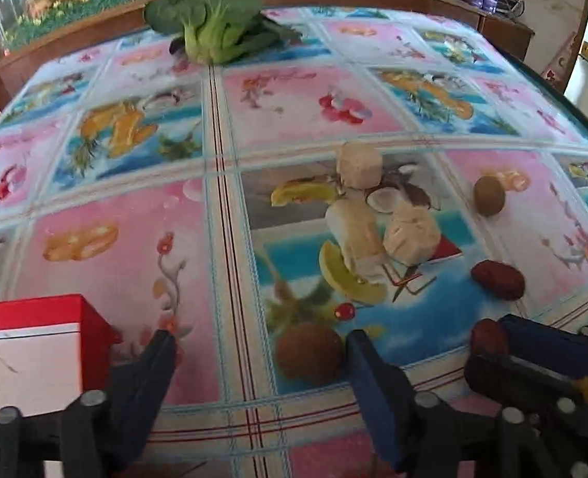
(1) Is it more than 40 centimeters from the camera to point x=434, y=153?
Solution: no
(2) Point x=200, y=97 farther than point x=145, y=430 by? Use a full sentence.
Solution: Point x=200, y=97 sits deeper in the scene than point x=145, y=430, by 17.1 centimeters.
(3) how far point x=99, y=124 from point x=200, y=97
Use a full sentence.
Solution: From point x=99, y=124 to point x=200, y=97 it is 9.2 centimeters.
